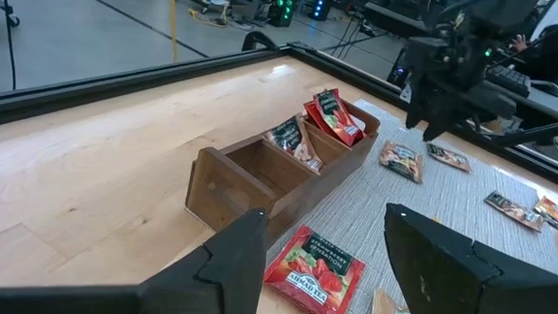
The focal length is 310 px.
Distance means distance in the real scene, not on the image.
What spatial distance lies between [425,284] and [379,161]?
0.395 m

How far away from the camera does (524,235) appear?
40.1cm

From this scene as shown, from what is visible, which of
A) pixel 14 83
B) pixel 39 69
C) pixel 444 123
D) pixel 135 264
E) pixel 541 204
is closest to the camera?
pixel 135 264

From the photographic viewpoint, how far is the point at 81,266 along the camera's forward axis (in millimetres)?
209

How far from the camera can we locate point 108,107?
364mm

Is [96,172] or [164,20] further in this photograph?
[164,20]

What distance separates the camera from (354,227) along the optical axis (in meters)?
0.317

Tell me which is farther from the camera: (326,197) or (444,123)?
(444,123)

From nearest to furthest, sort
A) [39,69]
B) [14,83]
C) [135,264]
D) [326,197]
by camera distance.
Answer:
1. [135,264]
2. [326,197]
3. [14,83]
4. [39,69]

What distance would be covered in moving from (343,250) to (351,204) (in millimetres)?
72

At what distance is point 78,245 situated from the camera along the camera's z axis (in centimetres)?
21.9

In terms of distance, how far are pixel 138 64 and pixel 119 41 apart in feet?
1.511

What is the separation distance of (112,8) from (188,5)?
1165 mm

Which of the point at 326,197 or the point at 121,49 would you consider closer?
the point at 326,197

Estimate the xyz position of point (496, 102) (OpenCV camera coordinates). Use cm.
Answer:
(25.0, -6.3, 34.6)

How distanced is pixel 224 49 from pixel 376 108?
9.781 ft

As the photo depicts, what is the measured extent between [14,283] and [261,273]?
0.599ft

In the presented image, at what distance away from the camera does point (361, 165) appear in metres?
0.424

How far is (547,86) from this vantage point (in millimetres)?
1263

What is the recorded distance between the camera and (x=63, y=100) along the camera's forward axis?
33.7 cm

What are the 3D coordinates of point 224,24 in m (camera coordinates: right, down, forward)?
(-0.695, -1.690, 4.042)

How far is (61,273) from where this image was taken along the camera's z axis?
0.201 m

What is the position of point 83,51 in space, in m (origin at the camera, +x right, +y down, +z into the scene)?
(-1.424, -0.768, 2.346)
